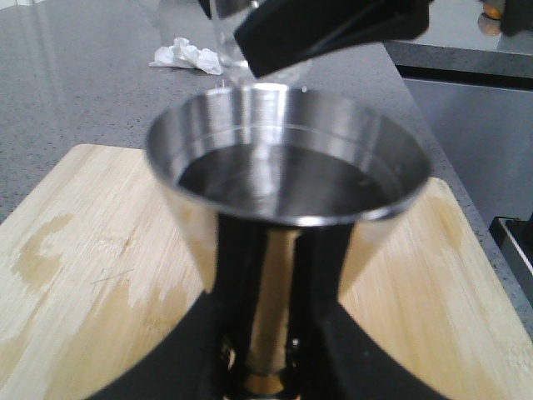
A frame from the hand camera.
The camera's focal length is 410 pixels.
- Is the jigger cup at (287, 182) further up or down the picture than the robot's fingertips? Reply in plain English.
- In the picture, the jigger cup at (287, 182) appears further up.
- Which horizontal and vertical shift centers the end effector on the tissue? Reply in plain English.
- You'd go 3.7 inches left and 1.7 inches up.
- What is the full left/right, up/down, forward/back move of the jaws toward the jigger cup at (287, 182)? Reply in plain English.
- The fingertips need to go 0.2 inches right, 1.6 inches up and 0.4 inches back.
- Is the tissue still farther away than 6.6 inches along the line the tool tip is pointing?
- yes
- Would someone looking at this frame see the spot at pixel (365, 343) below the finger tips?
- Yes.
